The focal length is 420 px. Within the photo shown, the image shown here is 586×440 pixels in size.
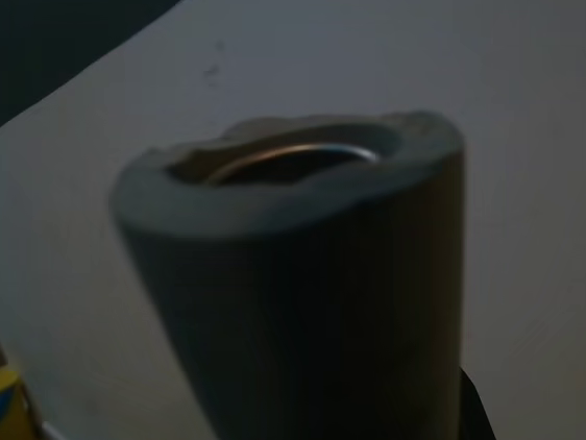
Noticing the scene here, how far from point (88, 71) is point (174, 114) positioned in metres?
0.161

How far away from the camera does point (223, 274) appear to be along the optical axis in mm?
64

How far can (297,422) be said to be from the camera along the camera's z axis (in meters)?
0.066

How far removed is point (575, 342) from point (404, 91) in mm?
188

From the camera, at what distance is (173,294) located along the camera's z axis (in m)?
0.068

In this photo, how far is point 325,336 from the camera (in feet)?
0.216

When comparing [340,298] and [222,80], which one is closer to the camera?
[340,298]

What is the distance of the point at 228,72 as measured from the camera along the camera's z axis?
385 millimetres

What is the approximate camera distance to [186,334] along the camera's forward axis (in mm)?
70

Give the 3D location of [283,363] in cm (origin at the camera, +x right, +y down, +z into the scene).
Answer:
(-0.1, 2.2, 6.5)

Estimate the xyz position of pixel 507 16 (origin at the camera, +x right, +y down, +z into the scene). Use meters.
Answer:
(0.116, -0.111, 0.224)

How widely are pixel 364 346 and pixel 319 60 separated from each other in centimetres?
28.7

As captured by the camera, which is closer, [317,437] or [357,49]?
[317,437]

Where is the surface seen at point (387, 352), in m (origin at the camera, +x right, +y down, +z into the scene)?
(0.017, 0.024, 0.075)

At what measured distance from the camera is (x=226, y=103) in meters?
0.397

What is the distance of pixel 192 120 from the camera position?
43.5 cm

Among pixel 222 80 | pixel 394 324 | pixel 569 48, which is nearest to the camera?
pixel 394 324

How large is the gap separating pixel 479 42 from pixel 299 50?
0.141 m

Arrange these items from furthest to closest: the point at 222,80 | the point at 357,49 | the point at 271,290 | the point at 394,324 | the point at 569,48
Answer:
the point at 222,80 → the point at 357,49 → the point at 569,48 → the point at 394,324 → the point at 271,290

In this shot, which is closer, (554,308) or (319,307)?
(319,307)

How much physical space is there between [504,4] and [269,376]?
9.58 inches

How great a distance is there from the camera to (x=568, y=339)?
250mm

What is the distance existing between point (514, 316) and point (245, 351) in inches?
10.02
